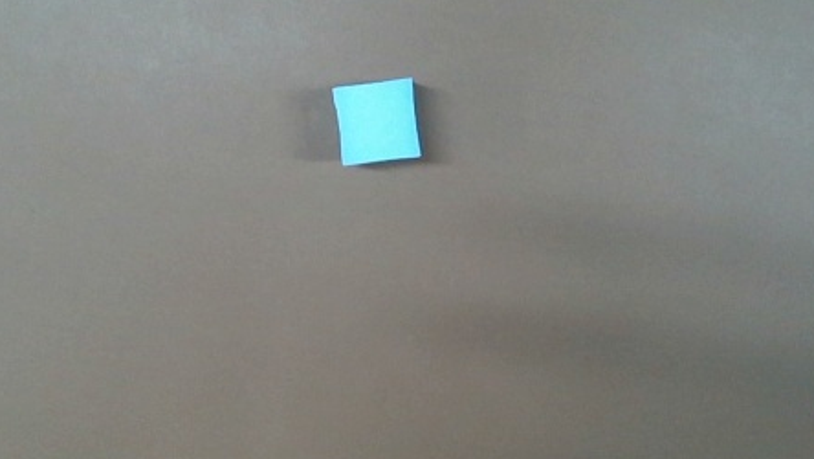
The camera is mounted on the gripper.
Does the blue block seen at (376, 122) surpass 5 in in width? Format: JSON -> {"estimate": false}
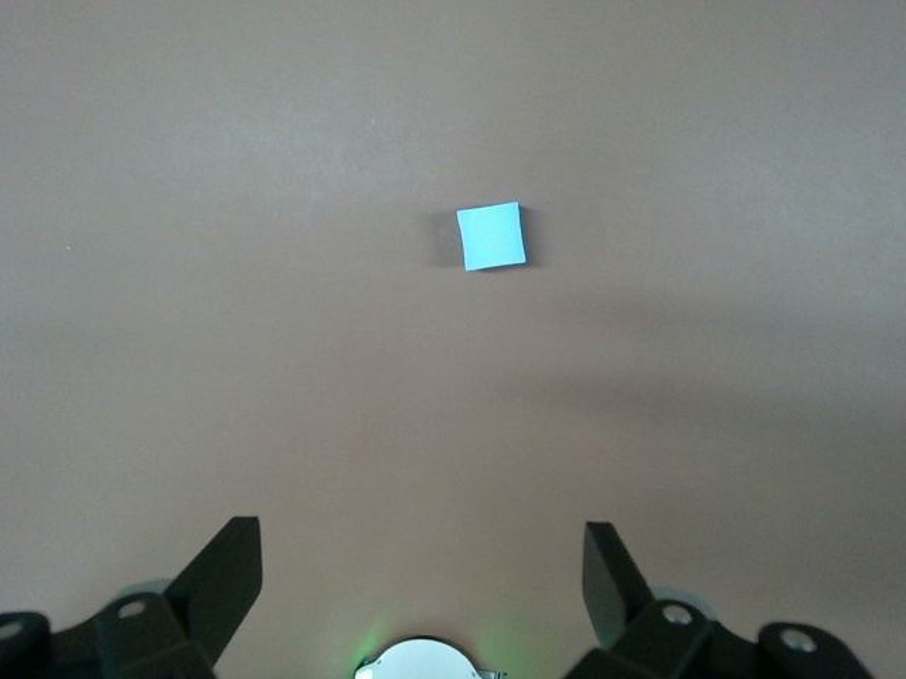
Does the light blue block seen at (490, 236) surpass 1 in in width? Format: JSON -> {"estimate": true}
